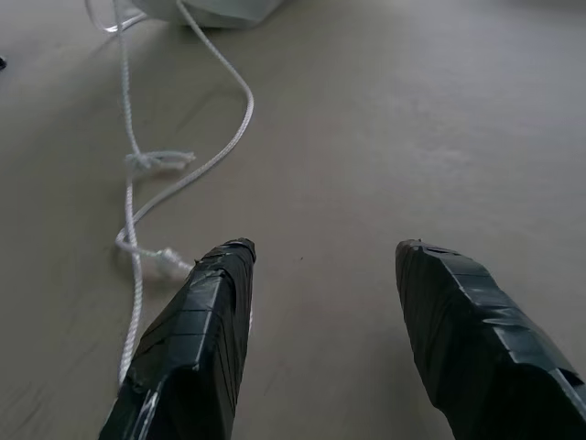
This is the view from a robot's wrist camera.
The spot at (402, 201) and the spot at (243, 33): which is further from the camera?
The spot at (243, 33).

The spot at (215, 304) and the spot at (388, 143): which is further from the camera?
The spot at (388, 143).

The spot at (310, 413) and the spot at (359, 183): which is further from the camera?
The spot at (359, 183).

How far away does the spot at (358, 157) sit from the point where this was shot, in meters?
Roughly 0.161 m.

